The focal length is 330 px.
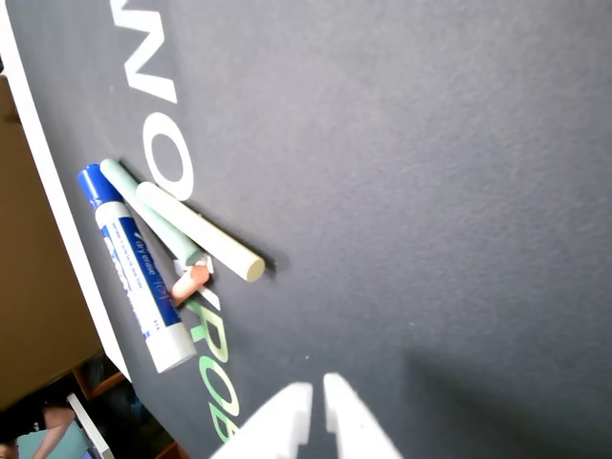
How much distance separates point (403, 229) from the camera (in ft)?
0.269

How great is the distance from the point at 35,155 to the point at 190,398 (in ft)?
0.880

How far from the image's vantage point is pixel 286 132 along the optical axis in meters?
0.096

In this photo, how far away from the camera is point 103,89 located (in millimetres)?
167

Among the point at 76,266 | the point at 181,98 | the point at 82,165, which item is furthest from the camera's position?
the point at 76,266

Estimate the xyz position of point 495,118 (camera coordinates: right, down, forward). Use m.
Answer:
(0.035, -0.021, 0.062)

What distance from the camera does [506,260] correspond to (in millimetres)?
68

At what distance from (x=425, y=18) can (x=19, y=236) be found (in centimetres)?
51.0

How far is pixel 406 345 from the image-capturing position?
9.3 cm

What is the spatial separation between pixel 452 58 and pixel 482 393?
0.253ft

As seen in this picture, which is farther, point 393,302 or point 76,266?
point 76,266

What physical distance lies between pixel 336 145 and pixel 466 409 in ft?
0.253

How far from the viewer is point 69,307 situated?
0.463 metres

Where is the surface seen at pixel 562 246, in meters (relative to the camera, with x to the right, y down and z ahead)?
(0.048, 0.002, 0.061)

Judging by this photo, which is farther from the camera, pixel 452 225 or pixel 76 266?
pixel 76 266

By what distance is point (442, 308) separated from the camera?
0.269ft

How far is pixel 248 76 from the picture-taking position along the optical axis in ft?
0.324

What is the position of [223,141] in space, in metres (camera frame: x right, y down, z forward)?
(-0.028, -0.033, 0.117)

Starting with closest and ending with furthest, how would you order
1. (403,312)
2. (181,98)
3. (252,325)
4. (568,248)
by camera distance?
(568,248)
(403,312)
(181,98)
(252,325)

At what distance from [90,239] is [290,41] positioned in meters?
0.264

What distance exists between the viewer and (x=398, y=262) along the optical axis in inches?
3.38

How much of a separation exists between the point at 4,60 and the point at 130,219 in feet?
0.836

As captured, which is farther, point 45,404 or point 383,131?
point 45,404
